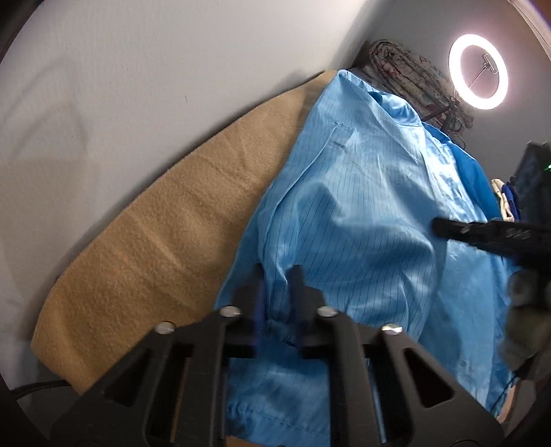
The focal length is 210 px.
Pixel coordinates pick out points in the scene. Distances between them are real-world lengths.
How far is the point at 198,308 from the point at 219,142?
5.07 inches

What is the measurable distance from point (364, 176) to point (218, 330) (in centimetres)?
17.2

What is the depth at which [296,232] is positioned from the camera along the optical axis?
0.135m

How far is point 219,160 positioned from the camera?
0.513 ft

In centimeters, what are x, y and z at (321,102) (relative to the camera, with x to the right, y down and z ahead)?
(5.7, -14.6, 23.4)

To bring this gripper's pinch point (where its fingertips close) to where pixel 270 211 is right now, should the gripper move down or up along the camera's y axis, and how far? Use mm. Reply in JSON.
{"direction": "up", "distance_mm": 40}

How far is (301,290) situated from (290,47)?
29.3 cm

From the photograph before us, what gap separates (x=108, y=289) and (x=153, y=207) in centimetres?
5.8

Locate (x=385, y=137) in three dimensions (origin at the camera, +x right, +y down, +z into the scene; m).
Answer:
(0.137, -0.103, 0.225)

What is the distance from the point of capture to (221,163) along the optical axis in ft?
0.511

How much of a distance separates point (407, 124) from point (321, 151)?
391 mm

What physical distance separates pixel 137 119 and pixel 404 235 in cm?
20.6

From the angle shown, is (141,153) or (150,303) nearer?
(150,303)

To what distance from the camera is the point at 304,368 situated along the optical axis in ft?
0.320

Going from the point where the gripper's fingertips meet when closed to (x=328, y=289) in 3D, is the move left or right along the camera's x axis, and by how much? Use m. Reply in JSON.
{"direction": "right", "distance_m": 0.033}

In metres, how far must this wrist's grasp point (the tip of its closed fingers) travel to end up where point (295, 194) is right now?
0.055

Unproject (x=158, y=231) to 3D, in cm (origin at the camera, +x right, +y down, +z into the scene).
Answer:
(-7.0, 0.7, 11.4)

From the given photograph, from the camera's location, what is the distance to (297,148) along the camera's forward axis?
0.178 m

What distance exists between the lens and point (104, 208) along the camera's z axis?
116mm

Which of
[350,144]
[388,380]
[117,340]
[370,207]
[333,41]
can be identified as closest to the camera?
[388,380]

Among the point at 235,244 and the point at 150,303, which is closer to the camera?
the point at 150,303

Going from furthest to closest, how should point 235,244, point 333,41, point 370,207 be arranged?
point 333,41
point 370,207
point 235,244

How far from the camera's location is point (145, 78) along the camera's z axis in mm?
90

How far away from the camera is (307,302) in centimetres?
8.2

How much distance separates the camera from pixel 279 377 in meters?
0.093

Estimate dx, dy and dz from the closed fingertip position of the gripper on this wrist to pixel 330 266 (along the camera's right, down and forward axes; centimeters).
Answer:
(3.5, -0.4, 0.2)
